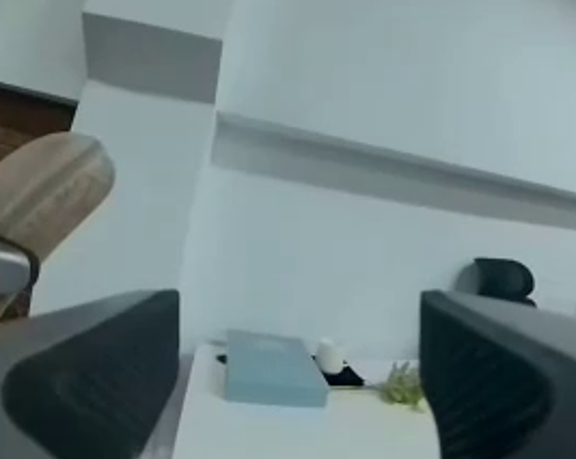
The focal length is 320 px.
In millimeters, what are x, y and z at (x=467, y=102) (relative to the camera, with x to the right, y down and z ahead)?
(701, -458, 1092)

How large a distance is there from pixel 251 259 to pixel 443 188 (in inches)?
31.97

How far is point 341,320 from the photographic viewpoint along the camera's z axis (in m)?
1.187

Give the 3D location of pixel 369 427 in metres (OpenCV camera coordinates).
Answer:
(0.184, 0.469, 0.739)

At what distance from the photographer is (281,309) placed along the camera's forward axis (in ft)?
3.736

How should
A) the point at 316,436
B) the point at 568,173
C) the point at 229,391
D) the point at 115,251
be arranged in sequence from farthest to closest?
1. the point at 568,173
2. the point at 115,251
3. the point at 229,391
4. the point at 316,436

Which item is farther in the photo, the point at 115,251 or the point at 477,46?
the point at 477,46

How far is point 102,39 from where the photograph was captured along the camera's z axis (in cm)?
71.3

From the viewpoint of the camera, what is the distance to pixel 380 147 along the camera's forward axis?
1.035 meters

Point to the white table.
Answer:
(305, 451)

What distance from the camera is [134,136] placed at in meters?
0.840

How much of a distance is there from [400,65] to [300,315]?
953 millimetres

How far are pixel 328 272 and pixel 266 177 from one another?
0.398 metres

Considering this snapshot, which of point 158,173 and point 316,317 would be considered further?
point 316,317

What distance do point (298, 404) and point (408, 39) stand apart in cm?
122.4

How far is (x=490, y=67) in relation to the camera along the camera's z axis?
1.122 meters

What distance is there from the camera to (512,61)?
1.153 m

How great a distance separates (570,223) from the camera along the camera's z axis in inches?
57.66
